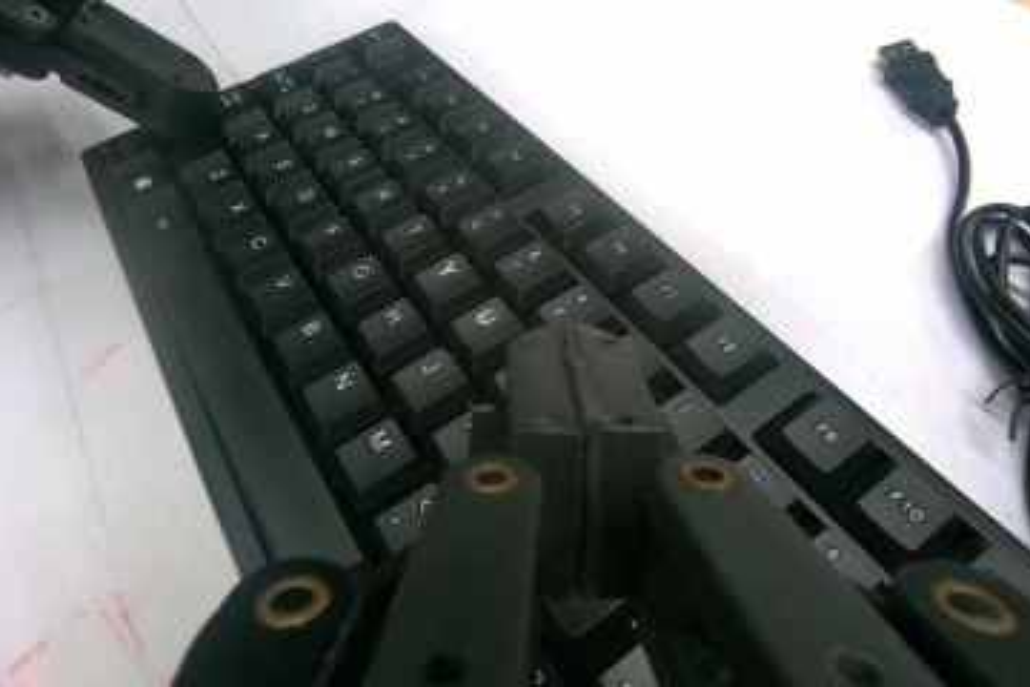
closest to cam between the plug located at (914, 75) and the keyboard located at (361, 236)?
The keyboard is nearer the lens.

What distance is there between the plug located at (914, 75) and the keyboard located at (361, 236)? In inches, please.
Approximately 8 inches.

